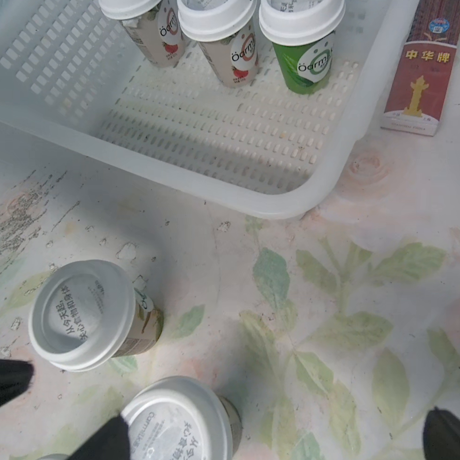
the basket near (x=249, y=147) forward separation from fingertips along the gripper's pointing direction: 0.263 m
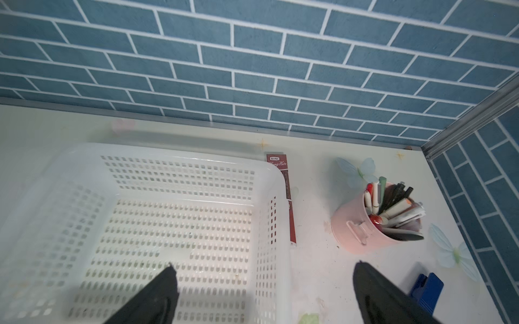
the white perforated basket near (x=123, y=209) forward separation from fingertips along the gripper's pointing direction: 0.208 m
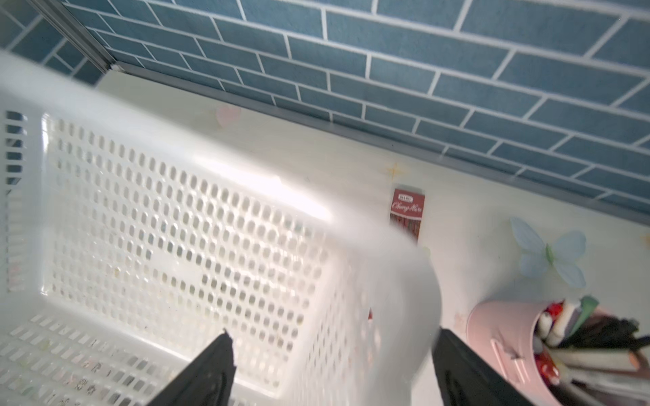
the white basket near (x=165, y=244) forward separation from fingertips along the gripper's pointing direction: 0.119 m
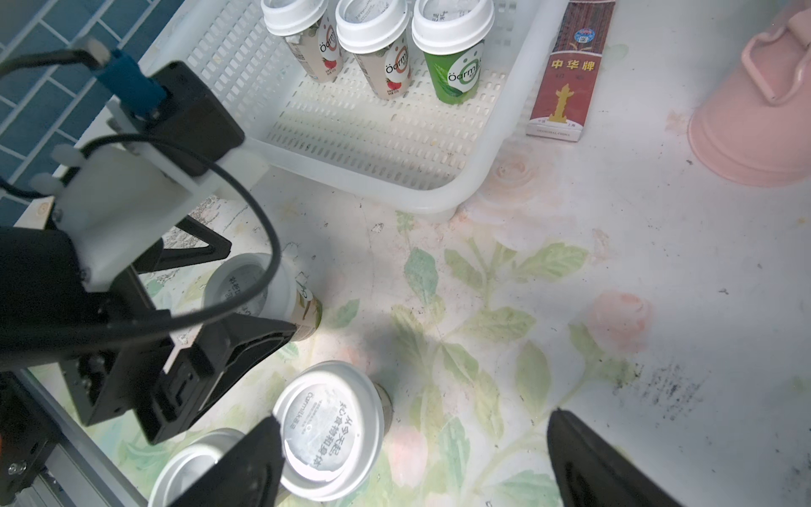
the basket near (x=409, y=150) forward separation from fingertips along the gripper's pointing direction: 0.263 m
